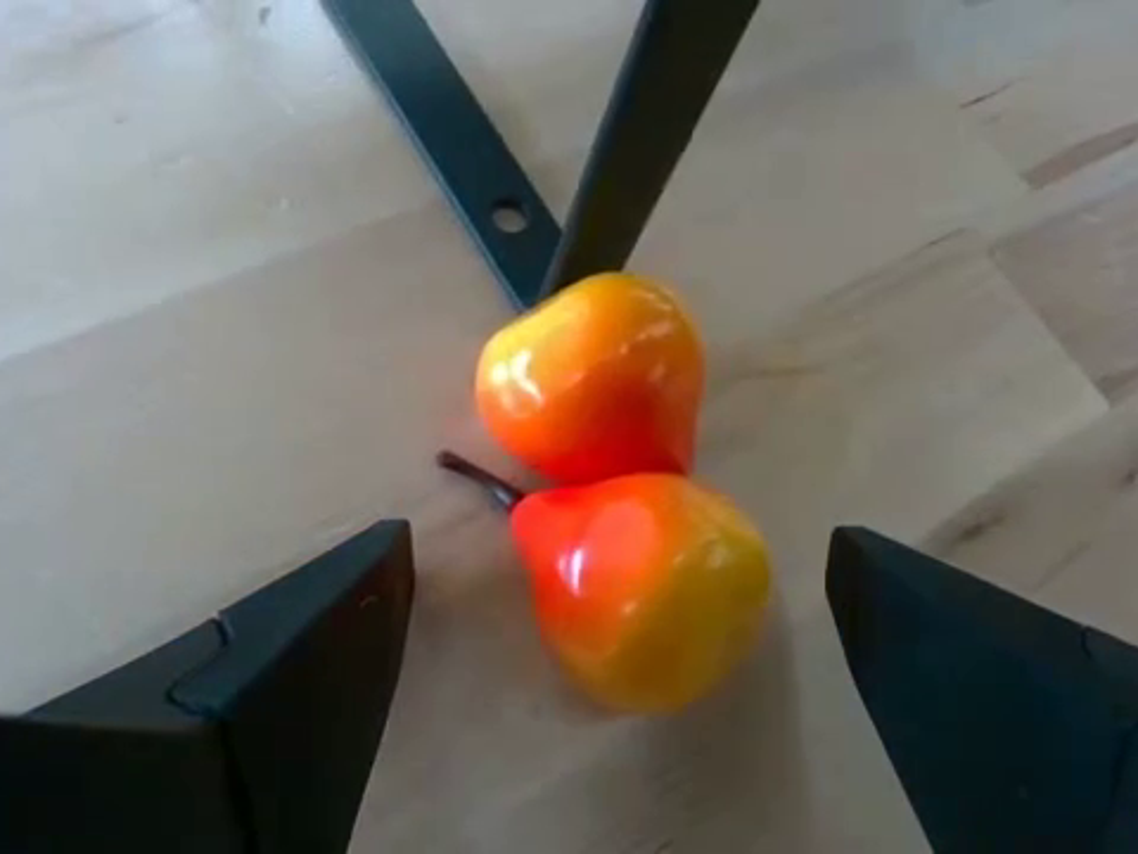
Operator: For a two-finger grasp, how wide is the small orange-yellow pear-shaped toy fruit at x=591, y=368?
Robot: Best guess: 3.1 cm.
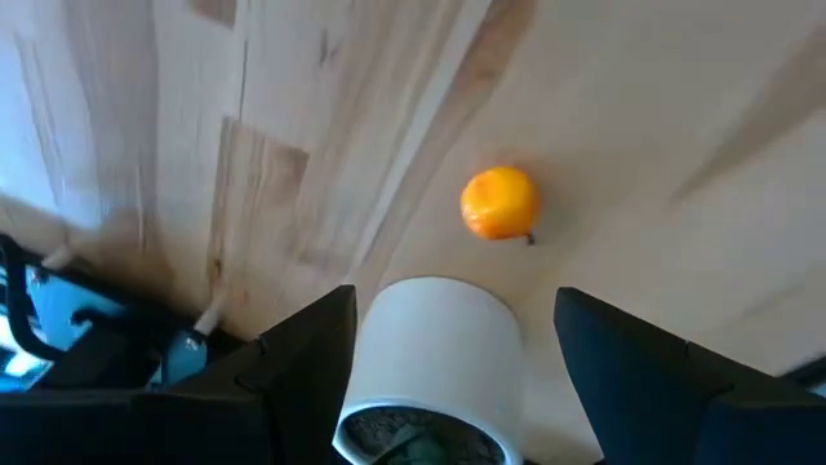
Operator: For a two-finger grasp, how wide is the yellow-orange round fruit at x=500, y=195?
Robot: Best guess: 3.1 cm.
